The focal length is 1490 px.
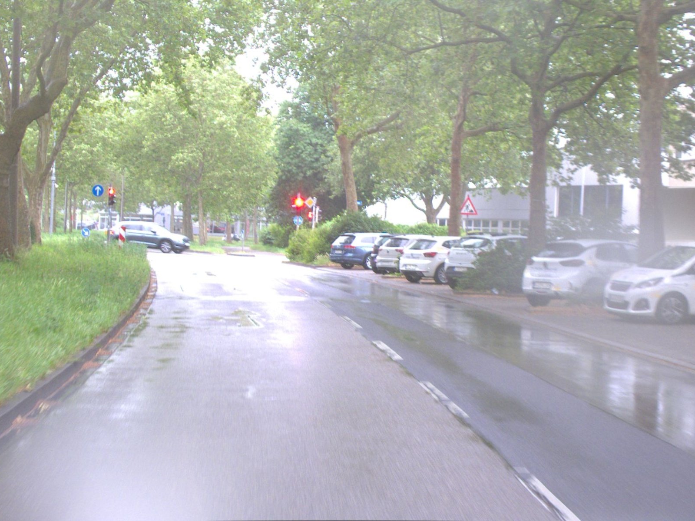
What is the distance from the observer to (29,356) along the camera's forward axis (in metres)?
12.3

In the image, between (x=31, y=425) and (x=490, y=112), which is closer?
(x=31, y=425)

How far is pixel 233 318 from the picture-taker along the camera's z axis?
23239mm

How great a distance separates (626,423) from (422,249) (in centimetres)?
3313

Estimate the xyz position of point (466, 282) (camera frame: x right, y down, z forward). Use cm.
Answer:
(290, 54, 3641)

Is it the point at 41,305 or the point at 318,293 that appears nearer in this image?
the point at 41,305

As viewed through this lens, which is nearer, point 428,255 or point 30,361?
point 30,361

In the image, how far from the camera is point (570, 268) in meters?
30.2

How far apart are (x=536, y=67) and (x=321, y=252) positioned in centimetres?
2564

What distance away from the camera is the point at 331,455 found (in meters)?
10.1

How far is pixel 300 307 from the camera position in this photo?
25803mm

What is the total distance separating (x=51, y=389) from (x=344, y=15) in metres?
28.8

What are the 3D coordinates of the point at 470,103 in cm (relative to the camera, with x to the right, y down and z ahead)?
(439, -556, 5317)

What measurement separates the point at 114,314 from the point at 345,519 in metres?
11.9

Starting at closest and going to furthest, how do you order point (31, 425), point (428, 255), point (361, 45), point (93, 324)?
point (31, 425), point (93, 324), point (361, 45), point (428, 255)

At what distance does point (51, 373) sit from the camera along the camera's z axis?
13.2 metres

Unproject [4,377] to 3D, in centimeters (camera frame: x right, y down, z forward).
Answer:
(-274, 93, 1182)

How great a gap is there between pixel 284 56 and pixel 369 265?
1201cm

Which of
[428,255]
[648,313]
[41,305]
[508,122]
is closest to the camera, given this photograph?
[41,305]

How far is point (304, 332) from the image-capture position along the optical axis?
2069 centimetres

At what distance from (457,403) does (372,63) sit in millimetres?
29815

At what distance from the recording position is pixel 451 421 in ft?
39.1

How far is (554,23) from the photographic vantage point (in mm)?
38537
